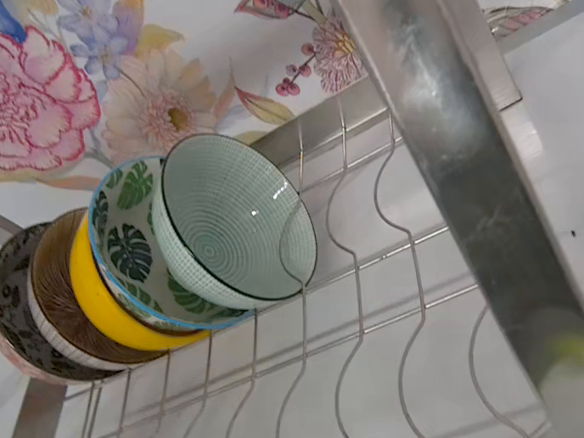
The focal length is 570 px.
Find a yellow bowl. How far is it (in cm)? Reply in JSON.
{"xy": [107, 313], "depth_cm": 33.3}
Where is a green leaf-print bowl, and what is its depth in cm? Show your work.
Location: (130, 261)
Endpoints: (107, 174), (192, 330)
Span in pixels = sqrt((192 - 107)^2 + (330 - 174)^2) = 178 px
Actual span ≈ 10.4 cm
Distance = focal length * actual span / span in pixels = 570 * 10.4 / 178 = 33.3 cm
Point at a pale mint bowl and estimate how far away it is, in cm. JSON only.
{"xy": [260, 236], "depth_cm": 37.9}
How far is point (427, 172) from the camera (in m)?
0.119
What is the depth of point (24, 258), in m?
0.375
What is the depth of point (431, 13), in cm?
10.7
